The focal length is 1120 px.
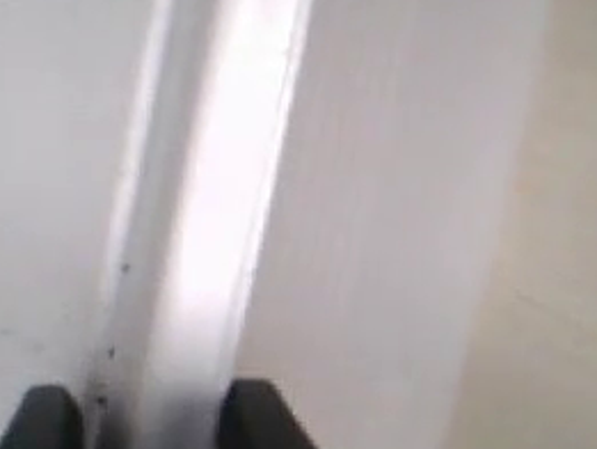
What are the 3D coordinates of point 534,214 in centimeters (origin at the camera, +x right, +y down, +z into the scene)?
(3.1, -0.2, 15.6)

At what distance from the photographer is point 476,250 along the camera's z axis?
0.161 m

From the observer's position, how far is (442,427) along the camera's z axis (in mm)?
163

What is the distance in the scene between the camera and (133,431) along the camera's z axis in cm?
11.0

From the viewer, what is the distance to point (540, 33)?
0.515 feet

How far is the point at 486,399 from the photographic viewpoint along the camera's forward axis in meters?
0.160

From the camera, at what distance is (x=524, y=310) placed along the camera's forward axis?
0.156 m

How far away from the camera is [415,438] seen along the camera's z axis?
0.539ft

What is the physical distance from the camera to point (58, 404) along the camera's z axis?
10.9cm

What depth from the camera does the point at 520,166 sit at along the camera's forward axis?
0.158 meters
